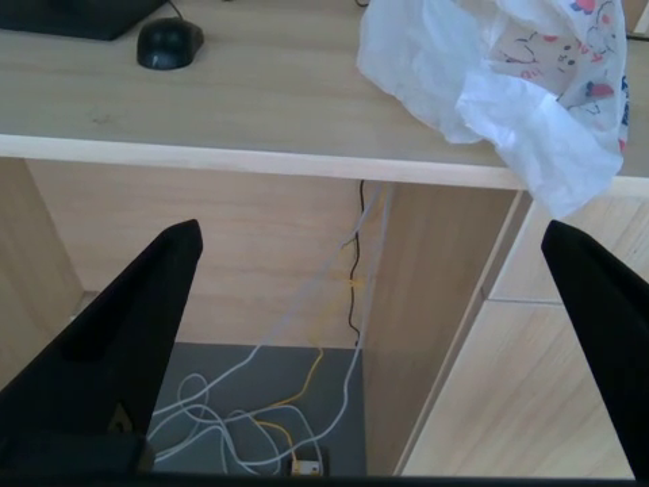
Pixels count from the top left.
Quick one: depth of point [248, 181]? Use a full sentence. The estimated depth of point [248, 181] from the camera is 89.3 cm.
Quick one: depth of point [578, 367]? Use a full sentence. The estimated depth of point [578, 367] from the camera is 49.7 cm.
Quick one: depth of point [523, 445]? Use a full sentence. The estimated depth of point [523, 445] from the camera is 63.8 cm.
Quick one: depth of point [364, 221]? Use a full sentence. The estimated depth of point [364, 221] from the camera is 92.7 cm.
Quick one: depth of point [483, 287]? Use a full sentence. The estimated depth of point [483, 287] from the camera is 43.3 cm.
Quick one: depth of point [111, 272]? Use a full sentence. The estimated depth of point [111, 272] from the camera is 106.6 cm.
